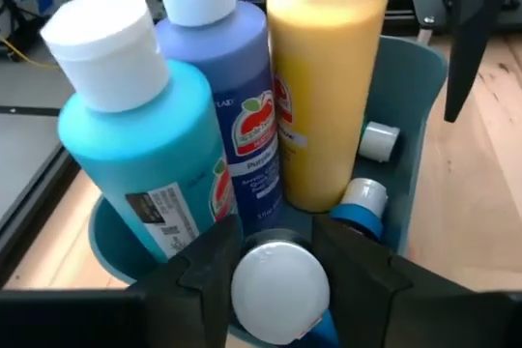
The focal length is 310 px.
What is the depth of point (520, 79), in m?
0.280
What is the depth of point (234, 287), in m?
0.086
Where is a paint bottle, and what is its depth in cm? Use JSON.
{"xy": [139, 130], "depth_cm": 8.8}
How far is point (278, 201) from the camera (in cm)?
20.6
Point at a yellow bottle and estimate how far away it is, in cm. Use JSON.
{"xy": [326, 30], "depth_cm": 12.1}
